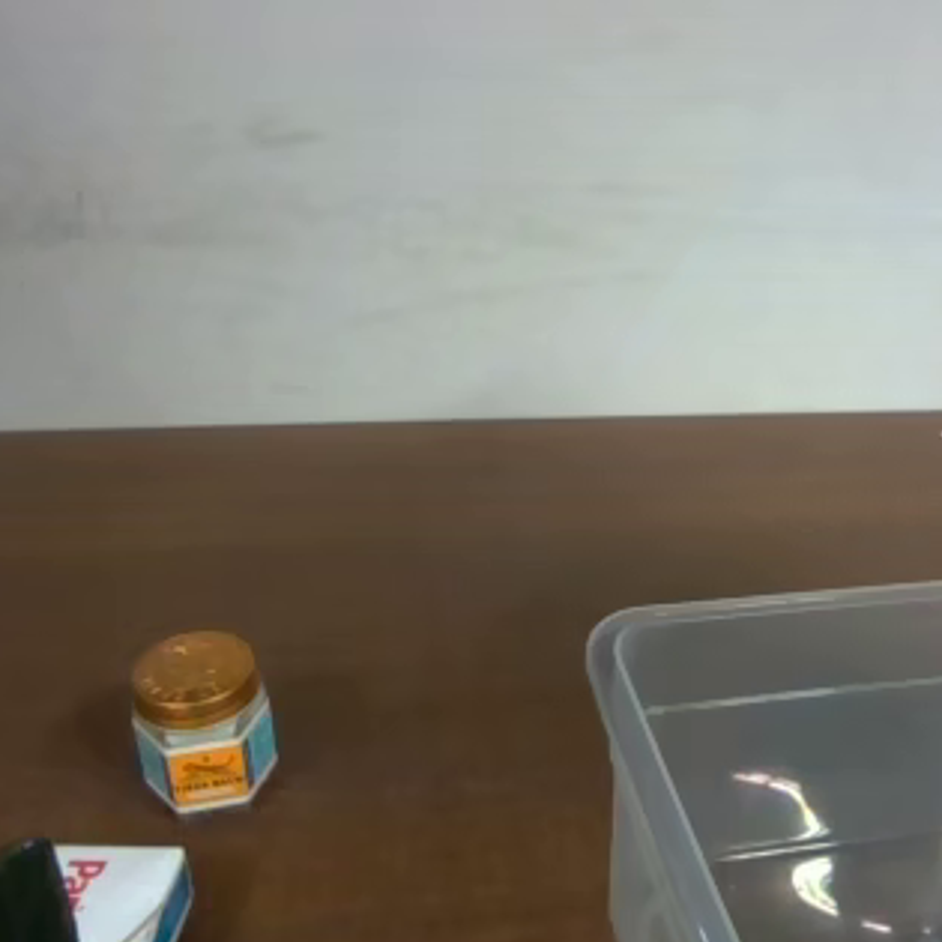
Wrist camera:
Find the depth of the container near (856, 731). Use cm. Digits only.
29.6
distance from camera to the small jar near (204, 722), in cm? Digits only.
30.5
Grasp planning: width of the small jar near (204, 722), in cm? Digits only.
4.2
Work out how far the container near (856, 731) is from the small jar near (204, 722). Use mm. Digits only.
203
